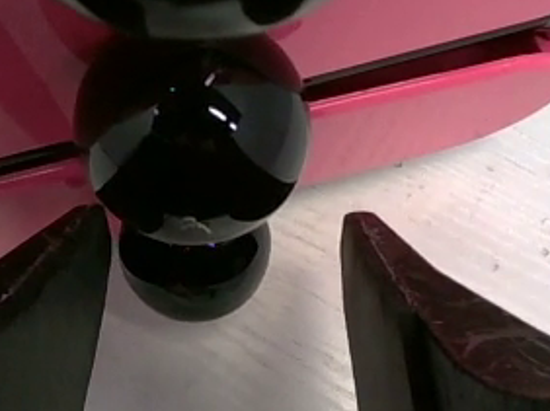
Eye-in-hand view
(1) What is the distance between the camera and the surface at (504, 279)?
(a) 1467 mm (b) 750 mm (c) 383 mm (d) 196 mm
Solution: d
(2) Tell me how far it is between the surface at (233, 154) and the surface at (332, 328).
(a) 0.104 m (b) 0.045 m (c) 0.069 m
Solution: a
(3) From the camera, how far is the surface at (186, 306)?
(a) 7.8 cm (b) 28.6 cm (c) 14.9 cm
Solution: c
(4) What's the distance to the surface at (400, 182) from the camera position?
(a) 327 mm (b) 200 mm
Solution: b
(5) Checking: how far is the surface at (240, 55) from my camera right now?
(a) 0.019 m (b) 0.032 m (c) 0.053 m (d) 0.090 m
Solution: d
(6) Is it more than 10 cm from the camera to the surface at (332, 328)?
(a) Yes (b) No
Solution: a
